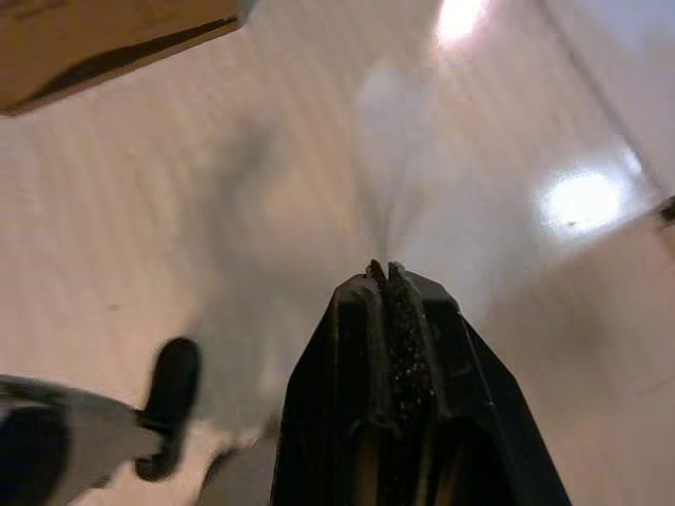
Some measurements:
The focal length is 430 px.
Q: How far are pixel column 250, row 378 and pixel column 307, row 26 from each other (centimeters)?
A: about 58 cm
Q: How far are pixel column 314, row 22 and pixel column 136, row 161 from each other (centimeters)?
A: about 37 cm
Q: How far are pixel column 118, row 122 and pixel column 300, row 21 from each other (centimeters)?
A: about 34 cm
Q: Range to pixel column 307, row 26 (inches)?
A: about 28 in
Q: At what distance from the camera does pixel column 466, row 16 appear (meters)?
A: about 0.74 m
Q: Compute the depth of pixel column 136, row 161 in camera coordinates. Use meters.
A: about 0.68 m
